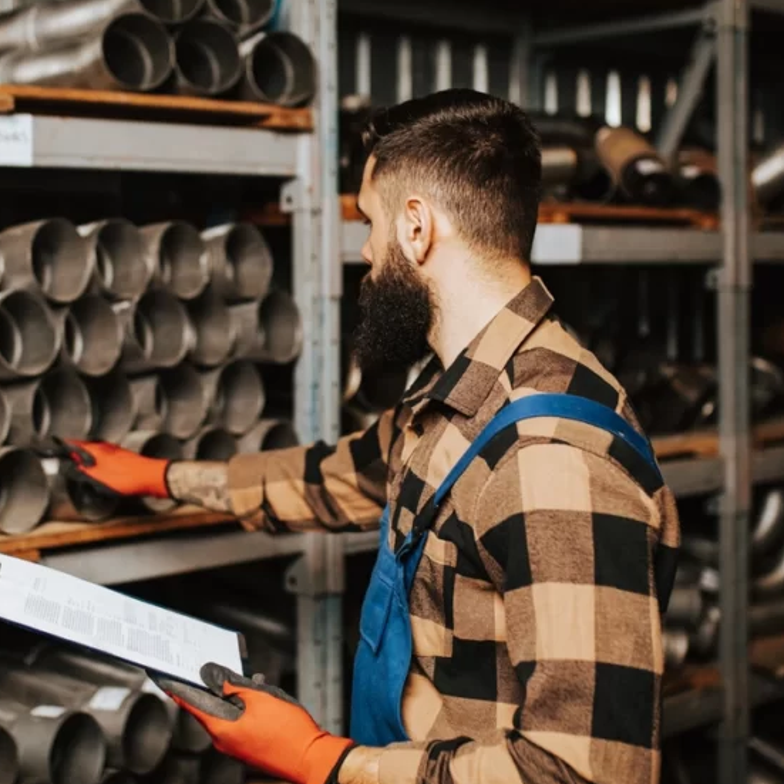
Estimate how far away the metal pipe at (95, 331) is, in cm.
240.2
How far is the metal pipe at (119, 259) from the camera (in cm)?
245.3
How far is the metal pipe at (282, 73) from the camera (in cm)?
251.8
